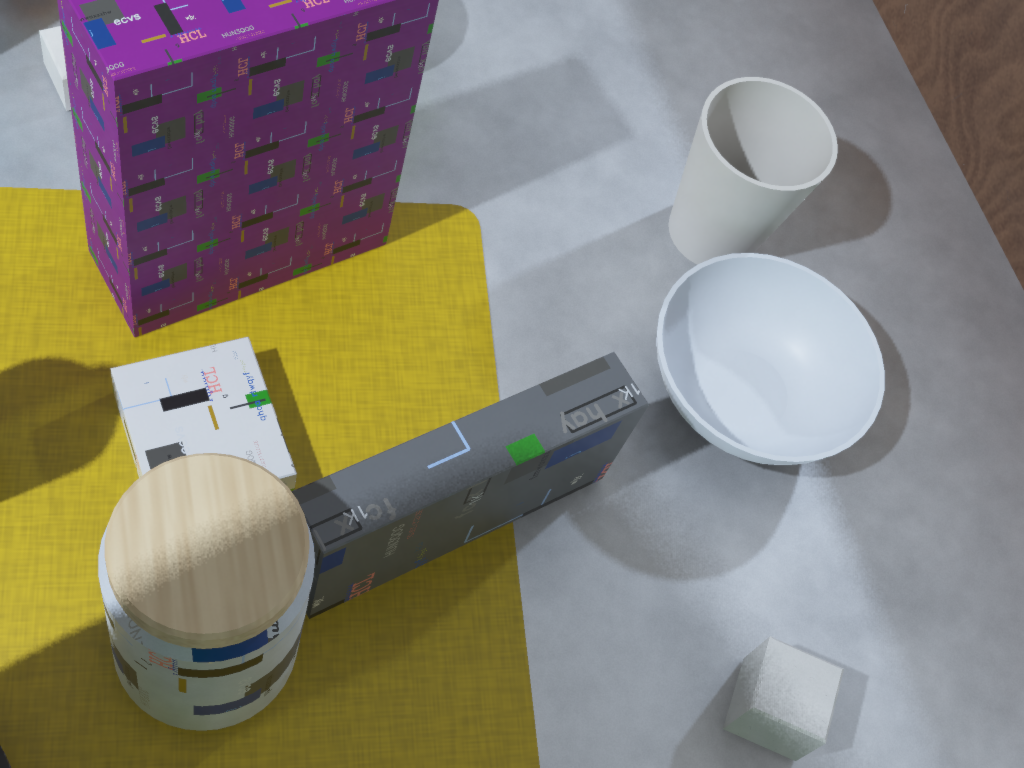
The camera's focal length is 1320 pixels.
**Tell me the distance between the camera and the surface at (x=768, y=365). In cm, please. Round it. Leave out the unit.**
80

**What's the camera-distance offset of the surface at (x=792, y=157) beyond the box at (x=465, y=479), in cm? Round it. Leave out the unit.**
18

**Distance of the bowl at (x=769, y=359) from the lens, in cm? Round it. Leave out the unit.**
80

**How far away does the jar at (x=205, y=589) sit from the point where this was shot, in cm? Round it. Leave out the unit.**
53

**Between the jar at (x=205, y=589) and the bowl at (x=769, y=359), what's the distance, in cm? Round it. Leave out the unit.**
40

